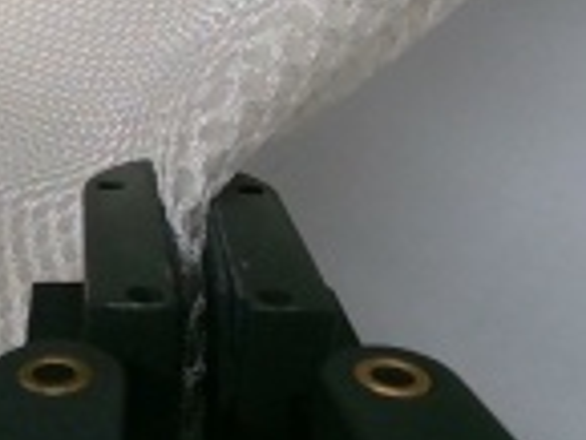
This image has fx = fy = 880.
Q1. Between the point at <551, 381> and the point at <575, 50>, which is at greater depth?
a. the point at <575, 50>
b. the point at <551, 381>
A1. a.

Q2. Which is the more faraway one, the point at <450, 183> or the point at <313, 337>?
a. the point at <450, 183>
b. the point at <313, 337>
A2. a.

Q3. I need the actual distance from the point at <450, 183> to the point at <410, 10>, not the on-screen one.
a. 56 millimeters
b. 96 millimeters
A3. a.

Q4. How far away from the viewer does the point at <410, 10> sit?
a. 14 millimeters
b. 129 millimeters
c. 29 millimeters
d. 61 millimeters
A4. b.

Q5. Is the point at <337, 127> at a shallower depth than the point at <86, 433>?
a. No
b. Yes
A5. a.

Q6. Taking depth into account, what's the distance between the point at <86, 433> and the point at <337, 127>?
a. 131 millimeters
b. 91 millimeters
A6. a.

